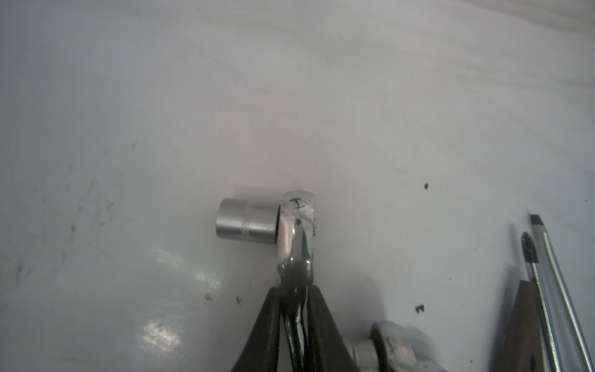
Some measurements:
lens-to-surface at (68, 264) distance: 9 cm
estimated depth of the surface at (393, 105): 12 cm
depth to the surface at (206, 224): 10 cm
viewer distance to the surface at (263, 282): 10 cm
